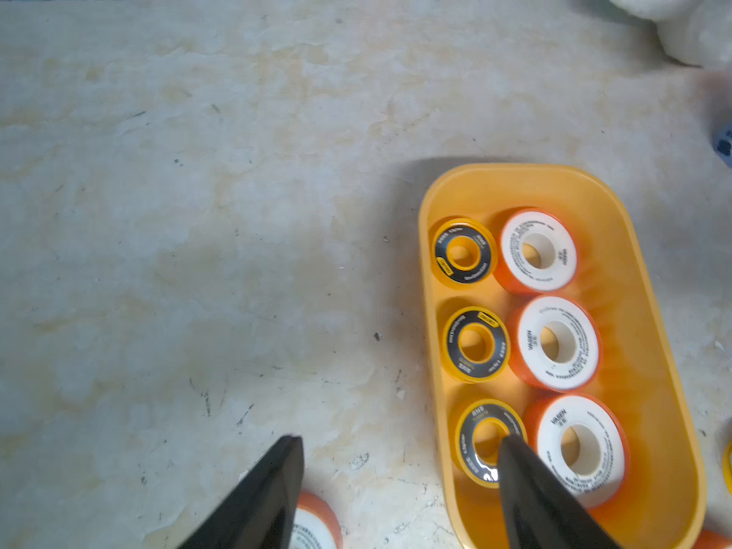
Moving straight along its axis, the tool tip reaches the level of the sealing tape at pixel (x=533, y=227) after 0.186m.
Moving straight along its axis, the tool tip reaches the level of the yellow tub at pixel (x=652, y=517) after 0.041m.
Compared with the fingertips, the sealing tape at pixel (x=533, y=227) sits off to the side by 0.107m to the right.
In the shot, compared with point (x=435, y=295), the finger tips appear lower.
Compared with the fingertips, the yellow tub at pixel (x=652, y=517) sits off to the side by 0.150m to the right.
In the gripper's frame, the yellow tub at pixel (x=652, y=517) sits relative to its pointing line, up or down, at 0.119m down.
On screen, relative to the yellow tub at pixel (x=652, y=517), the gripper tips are higher.
